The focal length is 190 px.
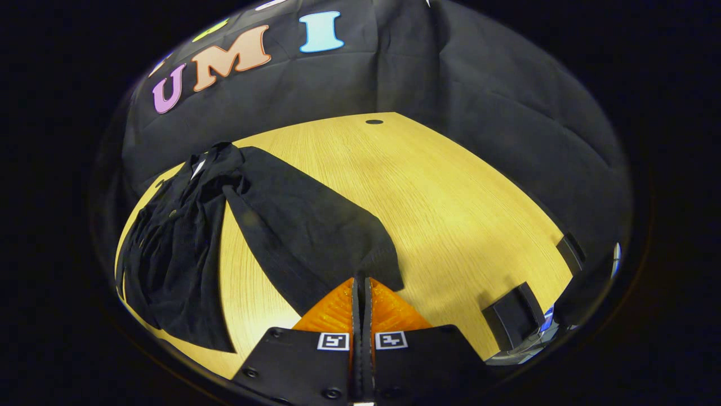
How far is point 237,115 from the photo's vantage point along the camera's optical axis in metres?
0.514

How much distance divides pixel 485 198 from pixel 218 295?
1.138ft

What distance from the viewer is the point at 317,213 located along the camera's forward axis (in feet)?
0.659

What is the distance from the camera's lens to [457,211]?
19.6 cm

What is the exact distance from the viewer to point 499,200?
0.206 metres

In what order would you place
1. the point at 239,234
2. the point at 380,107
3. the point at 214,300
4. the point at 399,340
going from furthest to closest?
the point at 380,107, the point at 239,234, the point at 214,300, the point at 399,340

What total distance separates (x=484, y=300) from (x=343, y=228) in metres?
0.156

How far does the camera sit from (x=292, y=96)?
517mm

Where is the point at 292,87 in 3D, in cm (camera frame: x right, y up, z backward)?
(-23.3, 55.7, -48.9)

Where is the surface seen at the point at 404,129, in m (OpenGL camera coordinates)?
(0.128, 0.270, -0.421)

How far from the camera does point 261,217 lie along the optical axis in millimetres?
200

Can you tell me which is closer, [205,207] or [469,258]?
[469,258]

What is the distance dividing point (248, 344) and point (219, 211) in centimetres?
20.8

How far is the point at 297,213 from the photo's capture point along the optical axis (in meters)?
0.204

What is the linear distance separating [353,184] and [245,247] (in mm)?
161

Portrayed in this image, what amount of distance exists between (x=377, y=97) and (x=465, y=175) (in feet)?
1.880

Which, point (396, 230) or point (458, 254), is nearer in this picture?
point (458, 254)

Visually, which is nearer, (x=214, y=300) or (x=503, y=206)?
(x=214, y=300)

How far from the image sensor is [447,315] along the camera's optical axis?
116 millimetres

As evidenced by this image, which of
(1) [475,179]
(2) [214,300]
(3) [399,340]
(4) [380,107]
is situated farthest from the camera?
(4) [380,107]

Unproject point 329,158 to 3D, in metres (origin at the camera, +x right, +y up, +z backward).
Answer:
(-0.047, 0.127, -0.313)

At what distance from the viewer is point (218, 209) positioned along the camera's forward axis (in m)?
0.220

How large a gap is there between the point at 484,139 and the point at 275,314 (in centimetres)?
91.4
